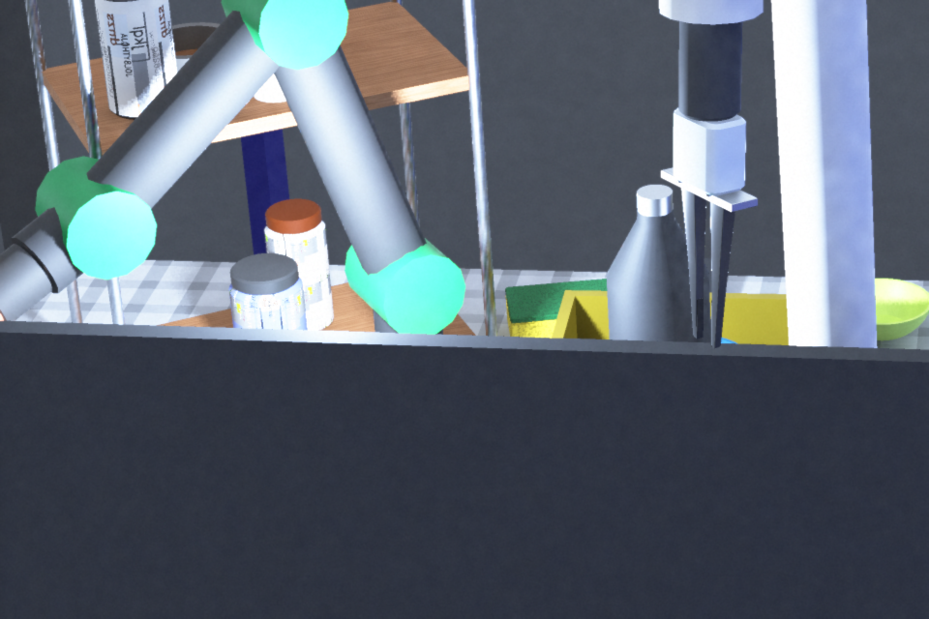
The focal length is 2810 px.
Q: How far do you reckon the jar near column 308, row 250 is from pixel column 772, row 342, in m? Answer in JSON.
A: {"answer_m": 0.47}
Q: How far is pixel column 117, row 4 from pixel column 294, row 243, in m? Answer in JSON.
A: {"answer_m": 0.35}
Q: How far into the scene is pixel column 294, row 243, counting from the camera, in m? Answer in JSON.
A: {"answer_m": 2.77}
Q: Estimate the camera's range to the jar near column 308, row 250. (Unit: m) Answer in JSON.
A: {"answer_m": 2.78}
